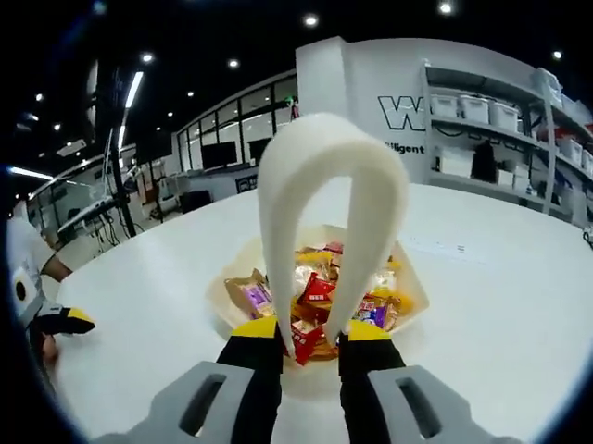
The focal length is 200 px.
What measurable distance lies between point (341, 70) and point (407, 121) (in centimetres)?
103.2

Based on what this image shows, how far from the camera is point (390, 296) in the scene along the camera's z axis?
0.500 ft

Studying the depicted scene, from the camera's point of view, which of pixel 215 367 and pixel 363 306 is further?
pixel 363 306

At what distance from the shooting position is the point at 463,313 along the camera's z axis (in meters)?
0.143

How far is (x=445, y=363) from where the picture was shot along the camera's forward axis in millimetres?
102

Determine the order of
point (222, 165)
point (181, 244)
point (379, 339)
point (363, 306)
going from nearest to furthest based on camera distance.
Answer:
point (379, 339)
point (363, 306)
point (181, 244)
point (222, 165)

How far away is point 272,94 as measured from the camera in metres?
3.060

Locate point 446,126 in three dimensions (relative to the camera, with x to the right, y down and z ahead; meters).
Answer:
(1.537, -1.177, 1.533)

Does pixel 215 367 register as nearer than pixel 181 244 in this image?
Yes

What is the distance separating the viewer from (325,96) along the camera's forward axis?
2028 millimetres

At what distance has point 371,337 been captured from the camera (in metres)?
0.083

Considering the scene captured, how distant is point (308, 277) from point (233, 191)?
2.059 m

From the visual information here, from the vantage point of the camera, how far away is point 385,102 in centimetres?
191.4

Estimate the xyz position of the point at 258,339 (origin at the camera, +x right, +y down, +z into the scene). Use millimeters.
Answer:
(-22, 49, 78)

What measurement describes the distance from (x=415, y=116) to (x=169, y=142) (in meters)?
3.026

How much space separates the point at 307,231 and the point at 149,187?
4.968 m

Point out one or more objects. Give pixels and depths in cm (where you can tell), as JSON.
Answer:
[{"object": "tray", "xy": [412, 291], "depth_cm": 15.4}, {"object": "red packet", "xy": [303, 339]}]

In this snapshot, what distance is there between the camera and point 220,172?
210.0cm
